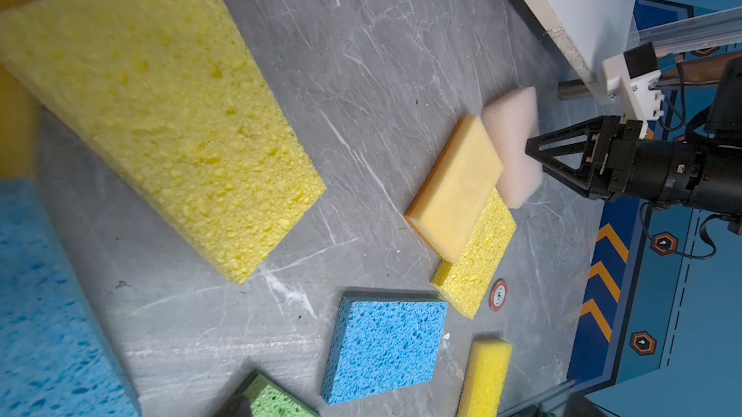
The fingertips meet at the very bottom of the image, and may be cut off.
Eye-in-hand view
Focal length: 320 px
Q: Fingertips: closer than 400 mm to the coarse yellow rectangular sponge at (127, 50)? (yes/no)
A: Yes
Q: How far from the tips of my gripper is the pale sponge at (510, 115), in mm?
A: 305 mm
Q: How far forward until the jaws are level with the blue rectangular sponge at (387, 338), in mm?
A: 142 mm
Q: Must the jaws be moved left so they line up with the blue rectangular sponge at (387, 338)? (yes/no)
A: Yes
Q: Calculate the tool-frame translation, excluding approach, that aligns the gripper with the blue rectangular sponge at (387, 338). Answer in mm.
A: 16 mm left, 109 mm down
